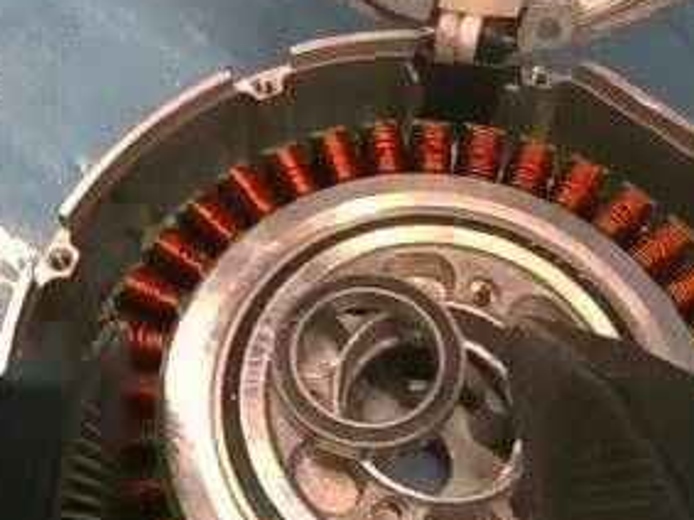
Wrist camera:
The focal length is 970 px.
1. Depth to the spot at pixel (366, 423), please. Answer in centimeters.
12.0 centimeters.
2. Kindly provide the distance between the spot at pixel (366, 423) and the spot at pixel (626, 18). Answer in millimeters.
61 millimeters.
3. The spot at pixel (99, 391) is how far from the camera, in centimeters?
9.2 centimeters.
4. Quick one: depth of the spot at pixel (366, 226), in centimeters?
12.4 centimeters.
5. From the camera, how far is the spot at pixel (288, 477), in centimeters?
11.1 centimeters.
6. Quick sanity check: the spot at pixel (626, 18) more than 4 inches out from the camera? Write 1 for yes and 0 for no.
1
